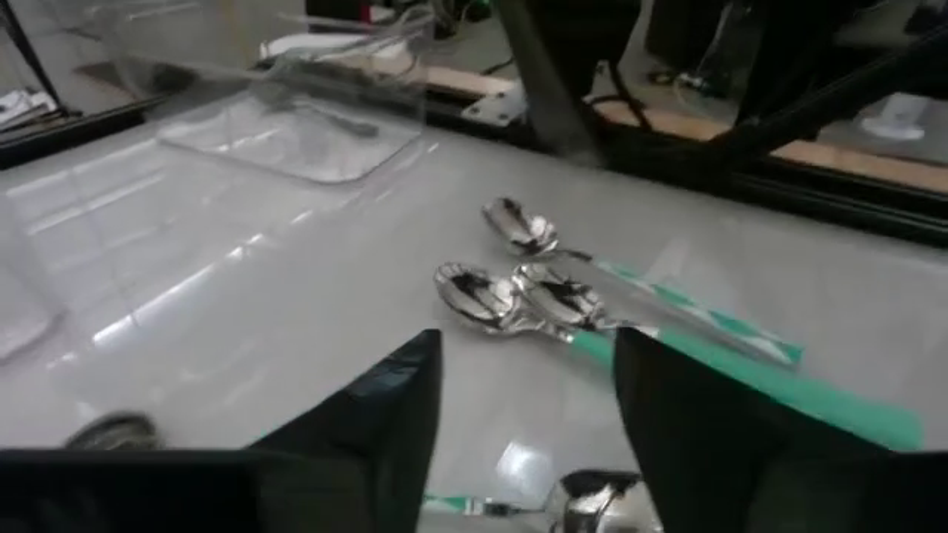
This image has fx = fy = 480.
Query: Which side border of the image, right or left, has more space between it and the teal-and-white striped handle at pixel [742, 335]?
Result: left
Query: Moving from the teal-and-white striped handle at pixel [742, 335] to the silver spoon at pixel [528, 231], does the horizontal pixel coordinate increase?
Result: no
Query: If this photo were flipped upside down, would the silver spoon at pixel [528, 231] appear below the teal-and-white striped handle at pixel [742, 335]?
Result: yes
